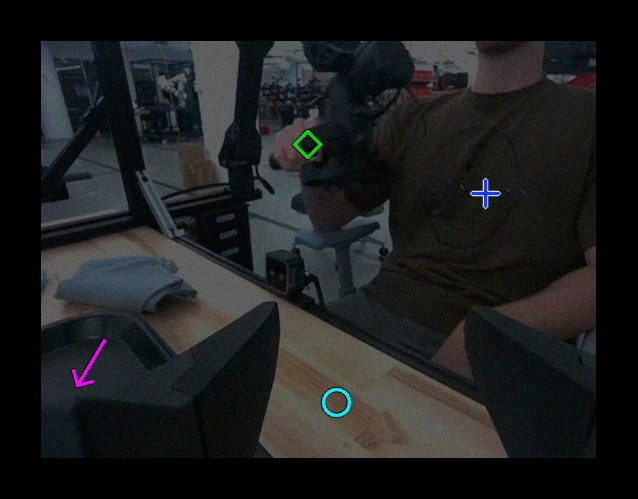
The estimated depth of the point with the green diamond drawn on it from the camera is 440 millimeters.
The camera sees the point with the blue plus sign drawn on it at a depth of 543 millimeters.
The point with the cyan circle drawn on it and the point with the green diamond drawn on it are 283 millimeters apart.
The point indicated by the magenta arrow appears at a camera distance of 338 millimeters.
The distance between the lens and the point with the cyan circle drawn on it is 310 millimeters.
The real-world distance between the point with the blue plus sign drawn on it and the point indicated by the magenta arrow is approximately 544 millimeters.
